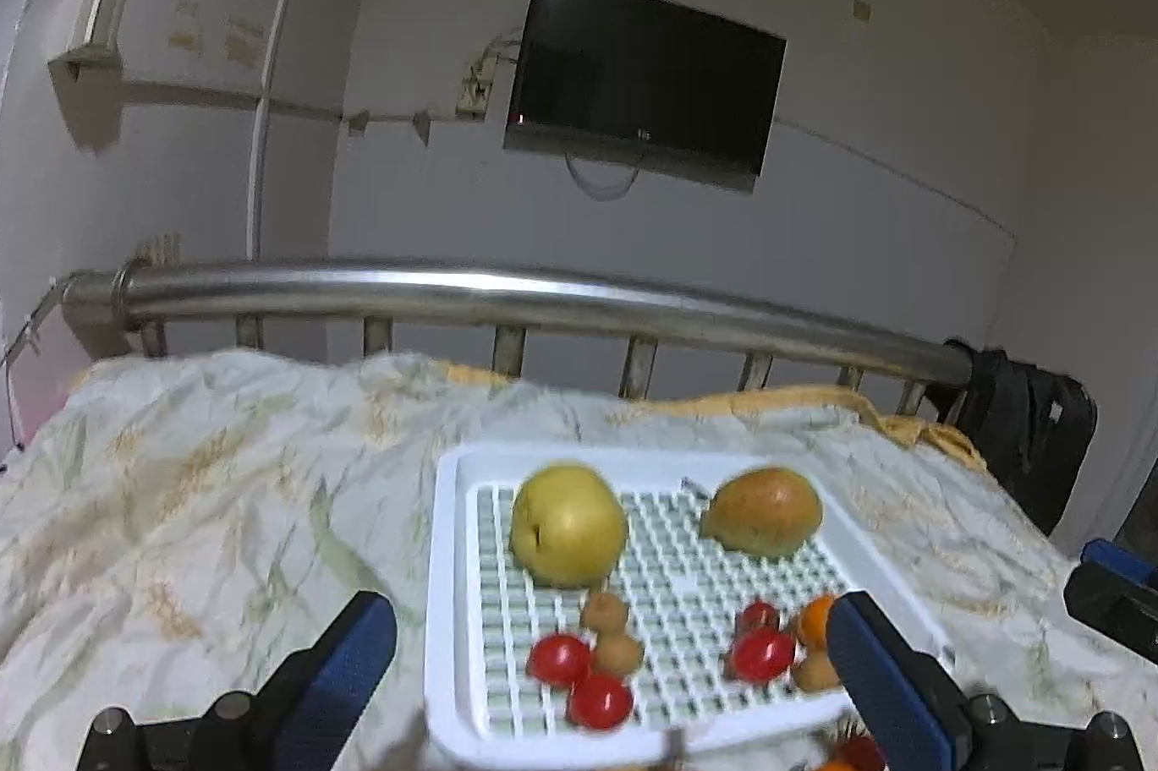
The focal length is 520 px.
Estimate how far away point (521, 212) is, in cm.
138.5
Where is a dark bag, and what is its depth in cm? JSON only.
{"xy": [1029, 418], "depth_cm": 67.0}
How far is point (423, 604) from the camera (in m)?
0.274
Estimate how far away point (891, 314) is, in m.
1.758
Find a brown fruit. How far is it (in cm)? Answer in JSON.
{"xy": [765, 513], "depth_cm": 34.1}
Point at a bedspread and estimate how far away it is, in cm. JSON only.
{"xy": [183, 528], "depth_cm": 25.7}
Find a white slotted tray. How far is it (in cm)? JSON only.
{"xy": [492, 715], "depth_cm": 22.2}
